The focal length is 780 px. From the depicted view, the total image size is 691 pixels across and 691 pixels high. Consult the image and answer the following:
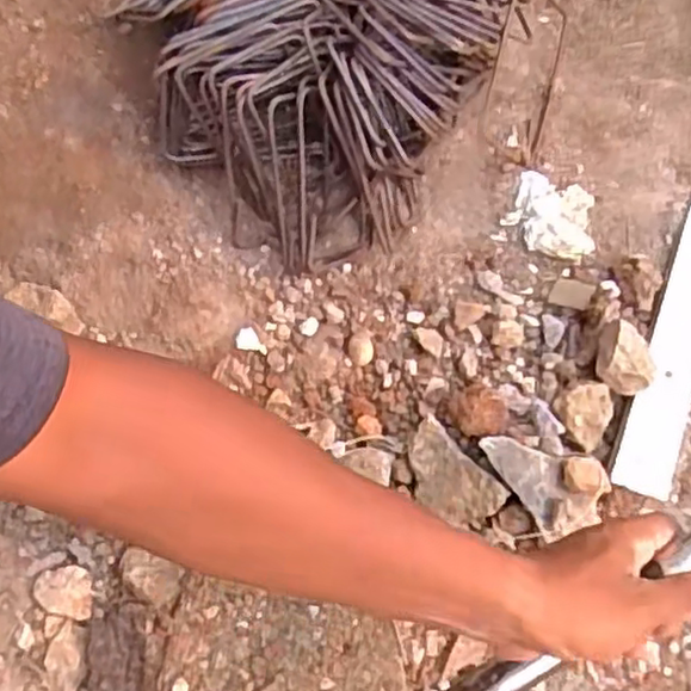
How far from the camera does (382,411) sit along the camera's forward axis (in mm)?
645

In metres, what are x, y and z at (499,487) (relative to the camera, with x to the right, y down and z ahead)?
(0.112, 0.102, 0.604)

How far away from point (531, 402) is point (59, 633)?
15.56 inches

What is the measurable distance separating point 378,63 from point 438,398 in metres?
0.27

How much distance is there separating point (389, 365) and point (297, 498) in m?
0.27

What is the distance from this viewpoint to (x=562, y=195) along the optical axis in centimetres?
67.5

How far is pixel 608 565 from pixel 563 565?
0.03m

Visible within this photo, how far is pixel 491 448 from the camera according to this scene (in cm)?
59.3

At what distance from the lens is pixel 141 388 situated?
0.36m

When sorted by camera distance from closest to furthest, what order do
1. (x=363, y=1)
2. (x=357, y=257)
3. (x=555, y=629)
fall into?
1. (x=555, y=629)
2. (x=363, y=1)
3. (x=357, y=257)

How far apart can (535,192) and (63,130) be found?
0.41 m

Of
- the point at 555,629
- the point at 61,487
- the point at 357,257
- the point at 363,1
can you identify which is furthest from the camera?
the point at 357,257

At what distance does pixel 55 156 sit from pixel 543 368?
1.433 ft

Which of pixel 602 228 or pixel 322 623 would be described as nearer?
pixel 322 623

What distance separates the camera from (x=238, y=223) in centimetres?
64.1

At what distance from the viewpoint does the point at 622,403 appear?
640mm

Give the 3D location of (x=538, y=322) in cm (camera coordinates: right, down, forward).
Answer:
(15.5, -2.1, 65.0)

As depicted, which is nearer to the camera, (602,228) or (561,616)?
(561,616)

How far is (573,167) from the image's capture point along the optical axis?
0.69 meters

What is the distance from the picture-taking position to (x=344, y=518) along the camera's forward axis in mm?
405

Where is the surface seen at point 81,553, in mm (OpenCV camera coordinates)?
(-204, 157, 610)

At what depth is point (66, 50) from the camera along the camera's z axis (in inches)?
25.67
